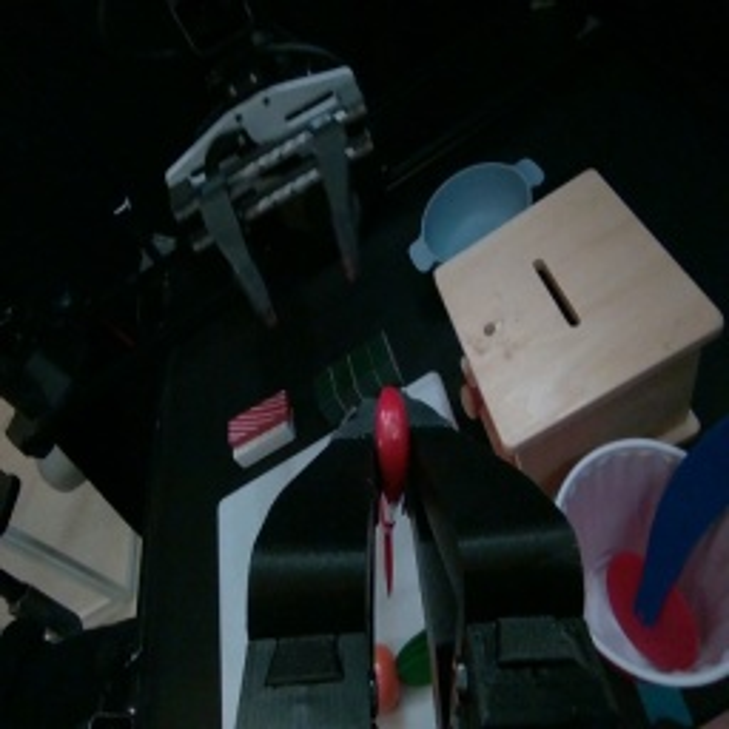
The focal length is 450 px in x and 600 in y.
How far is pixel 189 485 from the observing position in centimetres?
57.4

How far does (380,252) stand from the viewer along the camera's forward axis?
647 mm

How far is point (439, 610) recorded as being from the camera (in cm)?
10.6

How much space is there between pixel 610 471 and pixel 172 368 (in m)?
0.657

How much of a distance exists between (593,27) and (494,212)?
0.322 meters

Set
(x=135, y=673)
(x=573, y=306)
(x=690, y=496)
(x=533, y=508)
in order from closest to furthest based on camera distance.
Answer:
(x=533, y=508)
(x=690, y=496)
(x=573, y=306)
(x=135, y=673)

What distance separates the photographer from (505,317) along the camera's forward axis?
35.8 centimetres

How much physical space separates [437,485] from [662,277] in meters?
0.307

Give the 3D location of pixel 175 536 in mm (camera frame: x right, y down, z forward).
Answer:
(-228, 155, 538)

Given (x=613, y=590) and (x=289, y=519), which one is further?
(x=613, y=590)

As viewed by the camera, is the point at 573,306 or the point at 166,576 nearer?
the point at 573,306

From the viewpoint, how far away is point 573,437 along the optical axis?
0.310m

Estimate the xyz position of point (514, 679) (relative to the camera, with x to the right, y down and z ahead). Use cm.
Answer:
(2.3, 3.5, 6.7)

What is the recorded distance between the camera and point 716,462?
0.236 meters

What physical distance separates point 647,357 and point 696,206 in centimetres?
26.2

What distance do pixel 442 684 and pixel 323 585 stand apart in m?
0.048

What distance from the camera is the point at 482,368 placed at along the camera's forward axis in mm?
343

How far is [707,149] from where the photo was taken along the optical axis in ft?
1.609

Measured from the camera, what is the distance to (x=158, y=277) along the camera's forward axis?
902 millimetres

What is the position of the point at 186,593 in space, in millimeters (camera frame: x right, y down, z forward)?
(-194, 187, 487)

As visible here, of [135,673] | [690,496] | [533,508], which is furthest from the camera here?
[135,673]

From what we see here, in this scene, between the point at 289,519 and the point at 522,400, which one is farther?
the point at 522,400
